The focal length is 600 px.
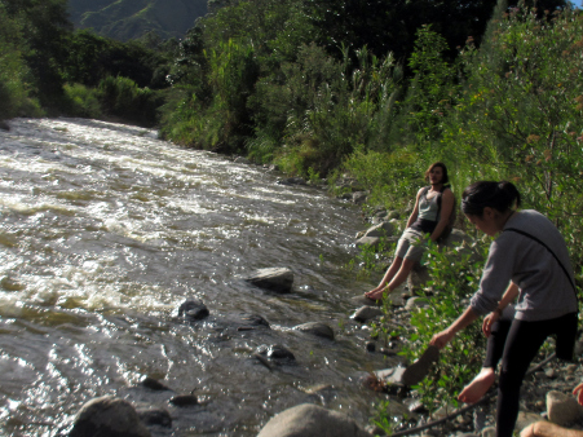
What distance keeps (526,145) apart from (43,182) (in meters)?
9.00

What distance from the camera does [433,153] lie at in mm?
12497

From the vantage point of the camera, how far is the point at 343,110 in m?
17.0

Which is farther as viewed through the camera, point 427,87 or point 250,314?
point 427,87

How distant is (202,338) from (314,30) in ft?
63.5

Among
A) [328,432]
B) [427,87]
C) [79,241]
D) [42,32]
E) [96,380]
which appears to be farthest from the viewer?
[42,32]

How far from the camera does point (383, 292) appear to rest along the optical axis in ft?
22.8

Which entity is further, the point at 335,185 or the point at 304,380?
the point at 335,185

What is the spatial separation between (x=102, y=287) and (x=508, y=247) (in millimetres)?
4622

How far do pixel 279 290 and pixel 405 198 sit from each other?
17.8 ft

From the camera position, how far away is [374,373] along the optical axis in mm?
5249

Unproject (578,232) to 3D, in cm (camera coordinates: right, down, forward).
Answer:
(282, 14, 604)

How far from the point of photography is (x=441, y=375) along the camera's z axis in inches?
191

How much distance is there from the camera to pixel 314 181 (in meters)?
16.9

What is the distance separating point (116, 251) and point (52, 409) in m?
4.05

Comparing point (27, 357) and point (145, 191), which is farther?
point (145, 191)

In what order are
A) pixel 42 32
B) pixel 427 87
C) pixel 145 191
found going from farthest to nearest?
pixel 42 32 > pixel 427 87 > pixel 145 191

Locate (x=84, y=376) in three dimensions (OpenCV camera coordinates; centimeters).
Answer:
(-164, 126, 465)

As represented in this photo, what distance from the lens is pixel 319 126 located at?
17704 millimetres

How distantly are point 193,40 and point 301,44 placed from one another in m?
19.0

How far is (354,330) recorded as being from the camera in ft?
20.8

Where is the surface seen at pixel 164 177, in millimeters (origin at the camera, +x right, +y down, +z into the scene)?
(-3177, -1007, 15031)

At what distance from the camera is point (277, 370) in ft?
17.1
